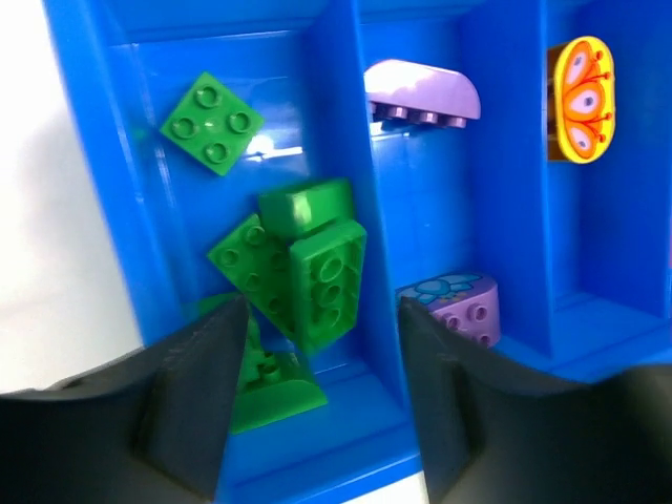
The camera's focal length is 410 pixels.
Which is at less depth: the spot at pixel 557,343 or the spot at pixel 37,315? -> The spot at pixel 37,315.
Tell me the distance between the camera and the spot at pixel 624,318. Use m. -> 0.238 metres.
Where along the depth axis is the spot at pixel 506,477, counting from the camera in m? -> 0.066 metres.
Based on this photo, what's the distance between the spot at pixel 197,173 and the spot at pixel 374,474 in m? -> 0.151 metres.
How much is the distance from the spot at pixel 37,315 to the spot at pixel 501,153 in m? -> 0.237 metres.
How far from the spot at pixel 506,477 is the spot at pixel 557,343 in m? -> 0.184 metres.
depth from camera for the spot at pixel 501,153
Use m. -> 0.209 metres.
